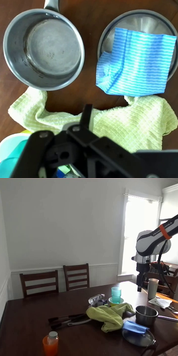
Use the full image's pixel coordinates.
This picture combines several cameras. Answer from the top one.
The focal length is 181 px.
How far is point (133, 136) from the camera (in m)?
0.440
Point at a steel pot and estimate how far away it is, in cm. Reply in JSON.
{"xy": [52, 46], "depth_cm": 41.8}
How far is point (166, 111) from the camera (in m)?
0.424
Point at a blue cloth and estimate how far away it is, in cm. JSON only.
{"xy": [143, 64], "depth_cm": 37.5}
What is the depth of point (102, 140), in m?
0.096
